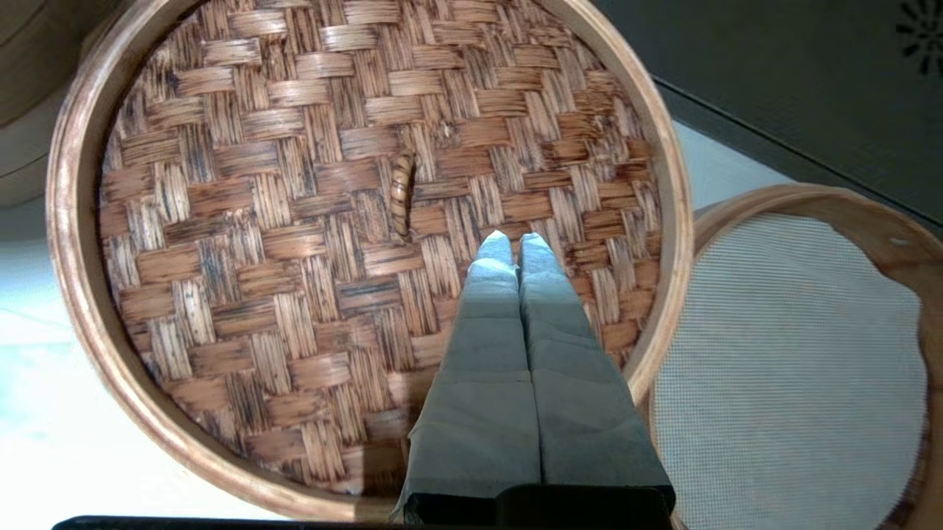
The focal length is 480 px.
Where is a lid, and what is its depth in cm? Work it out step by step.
Pixel: (295, 221)
Edge pixels: (102, 248), (660, 248)
Size in the image = 660 - 102 = 558 px
Real size ≈ 24.5 cm
Depth = focal length * real size / size in the image = 480 * 24.5 / 558 = 21.1 cm
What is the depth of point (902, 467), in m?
0.321
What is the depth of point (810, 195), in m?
0.286
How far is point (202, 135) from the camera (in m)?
0.193
